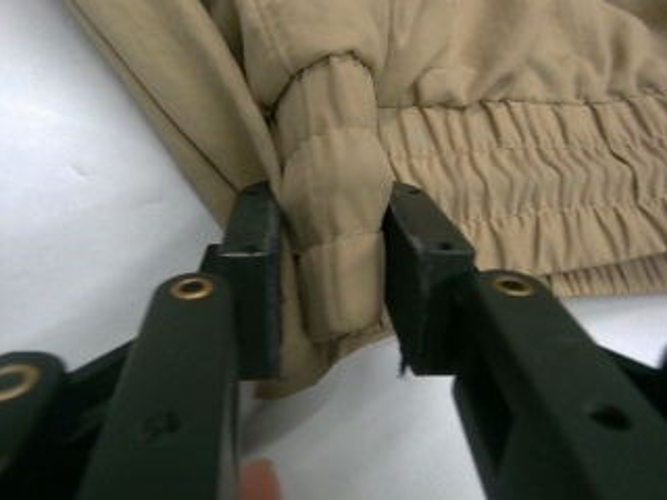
Query: What distance is the spot at (x=359, y=221) from the camera at? No need to be exact.
Result: 85 millimetres
Query: Where along the depth axis is the waistband @ (x=332, y=157), counting from the camera? No need to be exact.
Result: 83 millimetres
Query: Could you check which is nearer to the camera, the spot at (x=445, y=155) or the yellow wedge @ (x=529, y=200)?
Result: I don't see the yellow wedge anywhere in the frame.
Query: Am I right that the spot at (x=17, y=365) is closer to the camera than the spot at (x=169, y=209), or not?
Result: yep
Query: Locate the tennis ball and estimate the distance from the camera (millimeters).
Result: I can't see the tennis ball here.
